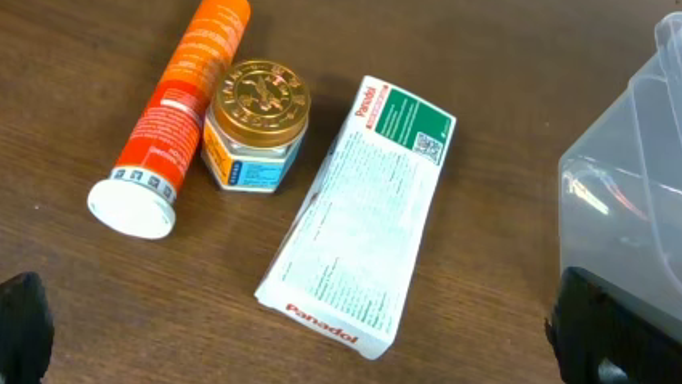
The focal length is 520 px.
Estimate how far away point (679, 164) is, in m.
0.20
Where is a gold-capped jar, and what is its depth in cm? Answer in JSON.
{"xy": [257, 121], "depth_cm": 20.4}
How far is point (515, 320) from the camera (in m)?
0.23
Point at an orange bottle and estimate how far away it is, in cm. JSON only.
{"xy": [132, 196], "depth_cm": 19.7}
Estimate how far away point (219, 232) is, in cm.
22.6
